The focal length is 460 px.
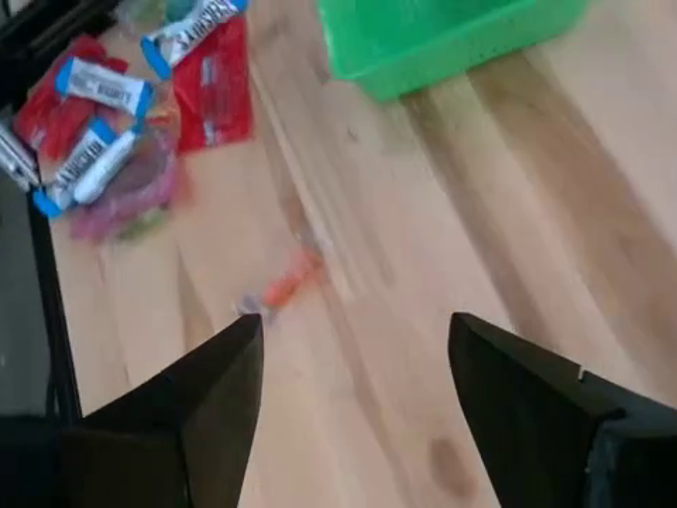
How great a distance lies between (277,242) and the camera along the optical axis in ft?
1.036

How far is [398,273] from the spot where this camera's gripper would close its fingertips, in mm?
177

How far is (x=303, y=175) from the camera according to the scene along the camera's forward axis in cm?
31.9

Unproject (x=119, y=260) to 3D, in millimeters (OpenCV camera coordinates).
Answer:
(-177, 5, 361)

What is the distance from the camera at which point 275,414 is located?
0.293 meters

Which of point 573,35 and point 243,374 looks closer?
point 243,374

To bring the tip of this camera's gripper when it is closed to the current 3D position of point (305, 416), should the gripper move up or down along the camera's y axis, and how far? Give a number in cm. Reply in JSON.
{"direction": "down", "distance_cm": 8.4}

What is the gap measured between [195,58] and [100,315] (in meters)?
0.221

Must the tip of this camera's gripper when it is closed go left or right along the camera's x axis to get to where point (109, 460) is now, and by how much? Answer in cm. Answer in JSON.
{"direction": "left", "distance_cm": 2.7}

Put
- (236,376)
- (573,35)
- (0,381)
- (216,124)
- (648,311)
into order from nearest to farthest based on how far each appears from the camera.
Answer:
(236,376) → (648,311) → (573,35) → (216,124) → (0,381)

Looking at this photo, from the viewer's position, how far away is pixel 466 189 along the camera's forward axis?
11.01 inches

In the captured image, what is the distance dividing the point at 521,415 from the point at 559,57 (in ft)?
0.872

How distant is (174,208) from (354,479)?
0.233 meters

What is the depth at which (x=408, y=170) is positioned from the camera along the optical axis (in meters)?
0.294

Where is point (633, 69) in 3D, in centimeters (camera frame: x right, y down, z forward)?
(16.5, -10.3, 26.1)

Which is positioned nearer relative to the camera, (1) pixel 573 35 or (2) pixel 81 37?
(1) pixel 573 35

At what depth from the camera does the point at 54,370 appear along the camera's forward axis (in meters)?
0.360

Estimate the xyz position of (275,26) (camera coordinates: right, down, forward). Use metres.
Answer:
(-0.049, -0.177, 0.351)

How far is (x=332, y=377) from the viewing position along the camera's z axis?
0.285 m

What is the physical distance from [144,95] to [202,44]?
0.064 m

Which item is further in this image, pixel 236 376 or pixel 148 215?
pixel 148 215

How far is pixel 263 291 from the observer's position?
1.026ft

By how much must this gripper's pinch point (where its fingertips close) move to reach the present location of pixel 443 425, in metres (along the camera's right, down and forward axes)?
(0.053, 0.078, 0.149)

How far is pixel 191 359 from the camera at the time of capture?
79mm

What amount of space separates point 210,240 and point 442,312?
173 mm

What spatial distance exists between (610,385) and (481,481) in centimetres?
20.7

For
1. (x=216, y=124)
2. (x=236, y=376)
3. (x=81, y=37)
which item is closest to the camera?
(x=236, y=376)
